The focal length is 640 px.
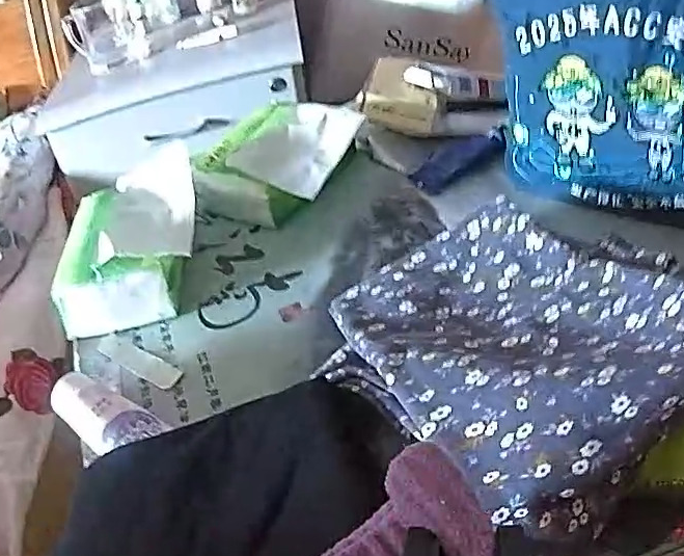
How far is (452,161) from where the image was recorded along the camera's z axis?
56.3 centimetres

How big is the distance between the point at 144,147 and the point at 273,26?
0.259m

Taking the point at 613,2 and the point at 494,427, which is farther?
the point at 613,2

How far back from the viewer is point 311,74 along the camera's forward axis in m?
1.187

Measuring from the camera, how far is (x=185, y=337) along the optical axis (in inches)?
18.27

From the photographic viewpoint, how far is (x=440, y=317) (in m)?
0.394

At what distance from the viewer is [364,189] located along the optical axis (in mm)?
564

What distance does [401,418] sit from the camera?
323mm

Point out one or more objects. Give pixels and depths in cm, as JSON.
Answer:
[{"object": "folded dark navy garment", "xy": [202, 532], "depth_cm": 31.1}, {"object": "blue tote bag", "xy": [669, 75], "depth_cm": 39.0}, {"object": "white nightstand", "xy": [182, 106], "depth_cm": 86.0}]

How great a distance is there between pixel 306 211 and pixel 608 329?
30.3 centimetres

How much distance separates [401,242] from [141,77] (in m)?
0.571

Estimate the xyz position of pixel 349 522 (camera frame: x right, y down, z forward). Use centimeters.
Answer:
(0.1, 11.5, 28.8)

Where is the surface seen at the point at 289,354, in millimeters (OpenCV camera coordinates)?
(-37, 52, 434)

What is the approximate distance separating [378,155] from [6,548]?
1.807 ft

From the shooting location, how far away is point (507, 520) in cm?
25.7

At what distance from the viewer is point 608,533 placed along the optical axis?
273 mm

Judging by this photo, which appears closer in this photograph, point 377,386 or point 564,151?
point 377,386

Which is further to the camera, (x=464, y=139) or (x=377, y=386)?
(x=464, y=139)
